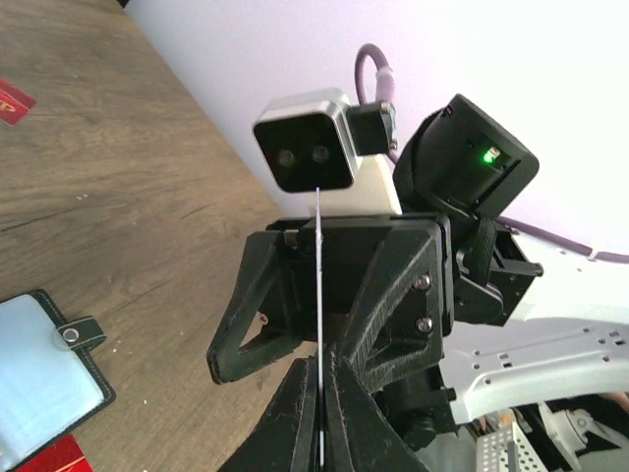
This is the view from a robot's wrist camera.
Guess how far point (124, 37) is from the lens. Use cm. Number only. 61.1
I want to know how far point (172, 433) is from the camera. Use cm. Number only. 31.6
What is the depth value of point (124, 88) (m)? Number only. 0.531
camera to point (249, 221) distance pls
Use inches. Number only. 23.2
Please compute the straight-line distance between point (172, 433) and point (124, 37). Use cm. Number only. 59.7
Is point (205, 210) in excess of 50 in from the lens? no
